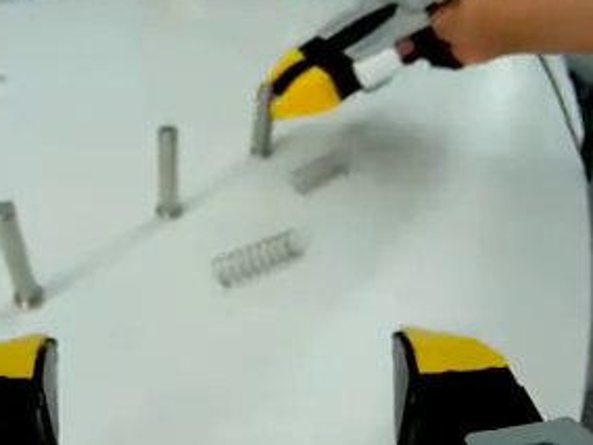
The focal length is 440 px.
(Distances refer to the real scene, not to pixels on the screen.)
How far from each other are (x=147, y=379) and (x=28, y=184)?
176 mm

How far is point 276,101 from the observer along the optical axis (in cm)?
31.0

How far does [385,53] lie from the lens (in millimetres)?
282

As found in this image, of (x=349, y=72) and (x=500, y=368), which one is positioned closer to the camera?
(x=500, y=368)

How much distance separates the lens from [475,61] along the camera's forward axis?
0.329 metres

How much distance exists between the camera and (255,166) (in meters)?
0.330

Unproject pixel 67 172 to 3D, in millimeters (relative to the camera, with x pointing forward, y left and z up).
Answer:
(286, 163, 32)

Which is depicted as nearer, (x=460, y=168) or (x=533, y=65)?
(x=460, y=168)

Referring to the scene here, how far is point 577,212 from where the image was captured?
0.329 meters

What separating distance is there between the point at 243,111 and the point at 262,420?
0.305 metres

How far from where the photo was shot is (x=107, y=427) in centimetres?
15.3

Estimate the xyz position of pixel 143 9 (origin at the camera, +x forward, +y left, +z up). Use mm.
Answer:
(761, 297, 416)

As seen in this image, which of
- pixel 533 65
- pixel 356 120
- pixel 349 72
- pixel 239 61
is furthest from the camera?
pixel 533 65

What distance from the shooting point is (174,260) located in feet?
0.779

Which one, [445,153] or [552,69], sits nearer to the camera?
[445,153]

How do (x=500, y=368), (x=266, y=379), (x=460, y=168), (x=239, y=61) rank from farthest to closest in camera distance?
1. (x=239, y=61)
2. (x=460, y=168)
3. (x=266, y=379)
4. (x=500, y=368)

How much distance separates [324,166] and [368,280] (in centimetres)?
11.0

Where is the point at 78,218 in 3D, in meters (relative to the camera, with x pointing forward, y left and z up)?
(0.249, 0.132, -0.001)

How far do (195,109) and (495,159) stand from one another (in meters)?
0.291

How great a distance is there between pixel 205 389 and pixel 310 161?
211 mm

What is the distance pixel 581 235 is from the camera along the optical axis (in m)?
0.302

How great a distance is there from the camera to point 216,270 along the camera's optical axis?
9.22 inches

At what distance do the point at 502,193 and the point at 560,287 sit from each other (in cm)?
11.0
